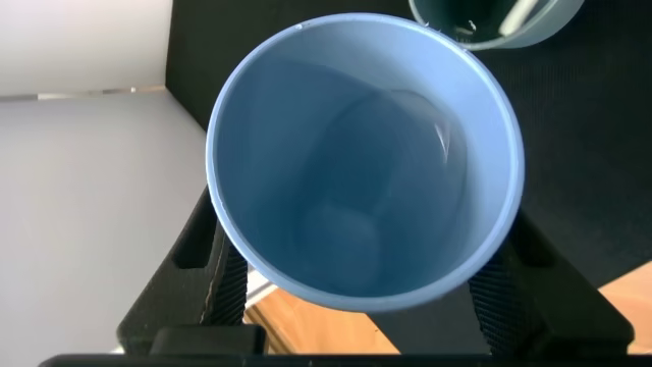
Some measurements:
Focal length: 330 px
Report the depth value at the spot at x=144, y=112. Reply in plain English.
The camera sees the spot at x=144, y=112 at a depth of 53.7 cm.

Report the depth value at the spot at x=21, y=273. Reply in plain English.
The camera sees the spot at x=21, y=273 at a depth of 33.4 cm.

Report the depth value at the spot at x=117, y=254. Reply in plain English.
The camera sees the spot at x=117, y=254 at a depth of 38.4 cm.

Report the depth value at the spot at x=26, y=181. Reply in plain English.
The camera sees the spot at x=26, y=181 at a depth of 39.1 cm.

